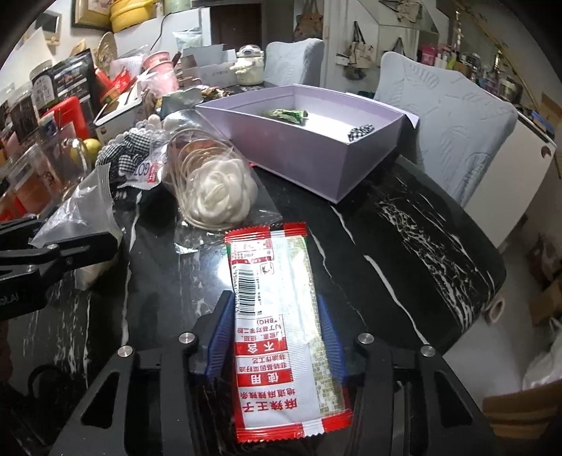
- is the bagged white fabric flower closer than 100 millimetres to the camera
- no
